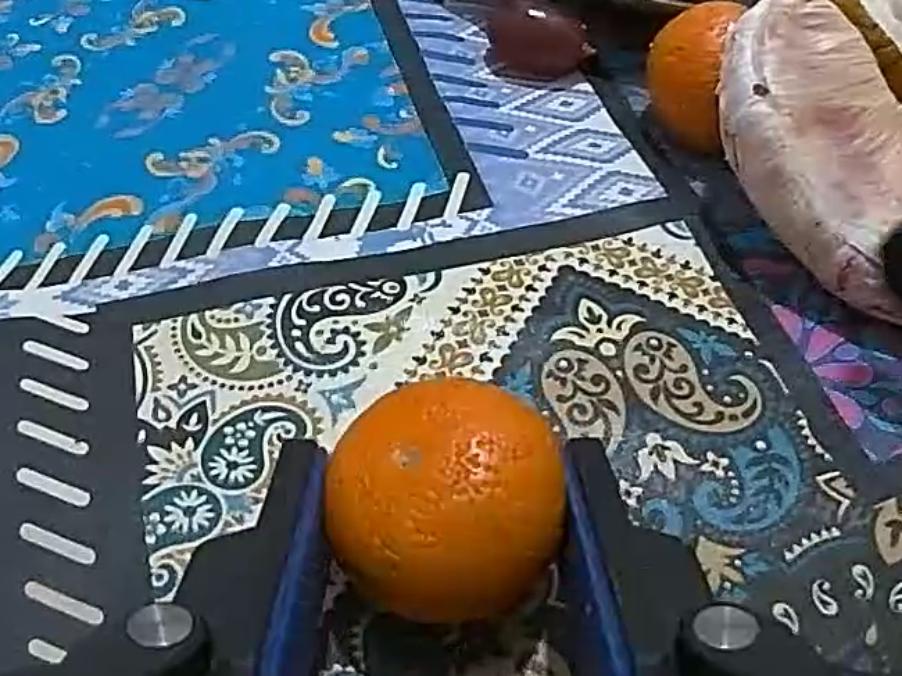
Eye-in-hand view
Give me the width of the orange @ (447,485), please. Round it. 3 cm
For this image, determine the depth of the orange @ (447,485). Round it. 10 cm
